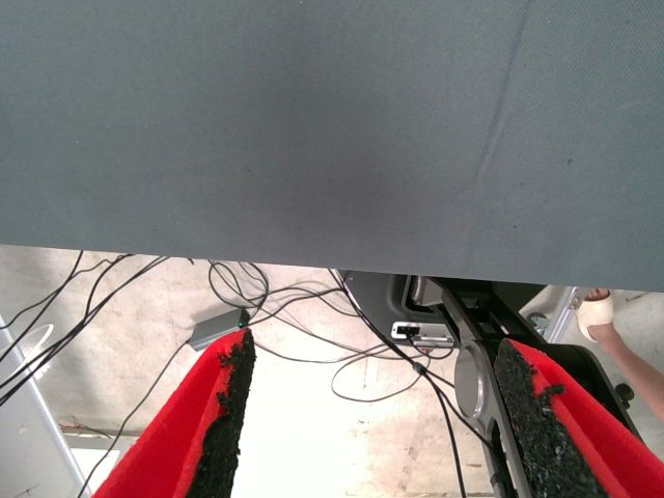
the spot at (28, 71) distance to camera: 19.5 cm
more distant: the spot at (157, 340) or the spot at (286, 149): The spot at (157, 340)
the spot at (320, 84) z-depth: 19.7 cm
distance from camera to the spot at (467, 51): 18.9 cm
depth reading for the spot at (571, 240): 24.8 cm
depth at the spot at (521, 239): 24.7 cm
